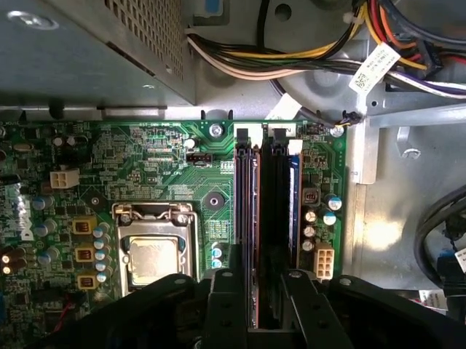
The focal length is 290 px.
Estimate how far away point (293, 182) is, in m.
0.15
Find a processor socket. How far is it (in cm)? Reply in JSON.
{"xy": [157, 233], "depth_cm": 17.8}
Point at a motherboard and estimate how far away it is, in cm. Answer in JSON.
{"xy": [115, 206], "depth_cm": 17.6}
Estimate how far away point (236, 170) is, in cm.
15.7
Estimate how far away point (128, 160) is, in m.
0.18
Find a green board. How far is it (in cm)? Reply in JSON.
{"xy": [129, 161], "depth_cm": 17.6}
